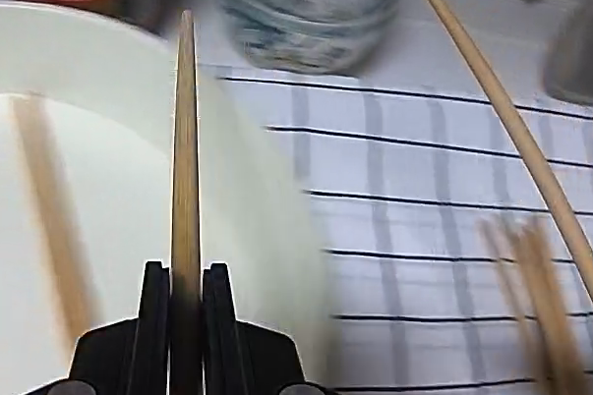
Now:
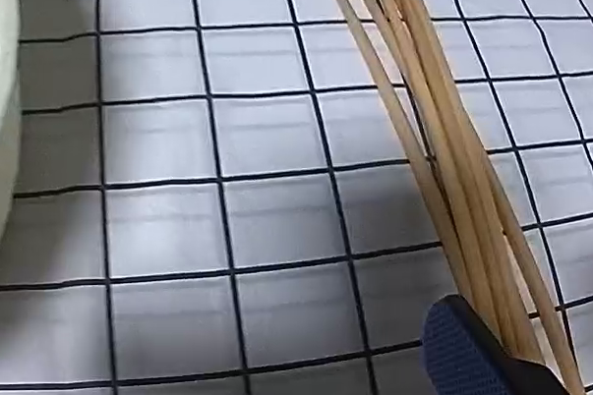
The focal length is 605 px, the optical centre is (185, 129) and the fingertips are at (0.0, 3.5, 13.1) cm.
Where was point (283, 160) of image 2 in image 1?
[447, 375]
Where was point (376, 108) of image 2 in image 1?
[512, 336]
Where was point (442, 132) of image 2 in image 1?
[557, 357]
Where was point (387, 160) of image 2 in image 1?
[519, 379]
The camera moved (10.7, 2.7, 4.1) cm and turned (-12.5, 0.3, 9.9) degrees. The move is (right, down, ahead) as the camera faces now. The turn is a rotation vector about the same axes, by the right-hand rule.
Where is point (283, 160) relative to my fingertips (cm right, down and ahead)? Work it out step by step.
Match in image 1: (447, 375)
Lens distortion: too large to triangulate
Estimated depth ≈ 25.0 cm
Right of the camera = (x - centre x) * depth / focal length = (283 - 185) * 25.0 / 605 = 4.0 cm
Down from the camera = (y - centre y) * depth / focal length = (160 - 129) * 25.0 / 605 = 1.3 cm
From the fingertips = (right, down, depth) - fingertips = (4.0, 1.3, 25.0) - (0.0, 3.5, 13.1) = (4.0, -2.2, 11.9) cm
Would closing now pinch that exact spot? no
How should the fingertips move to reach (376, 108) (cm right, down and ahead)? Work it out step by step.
Match in image 1: (512, 336)
Lens distortion: too large to triangulate
Estimated depth ≈ 26.4 cm
Right of the camera ≈ 8.6 cm
Down from the camera ≈ -1.0 cm
From the fingertips = (right, down, depth) - fingertips = (8.6, -1.0, 26.4) - (0.0, 3.5, 13.1) = (8.6, -4.5, 13.3) cm
Would closing now pinch that exact spot? no
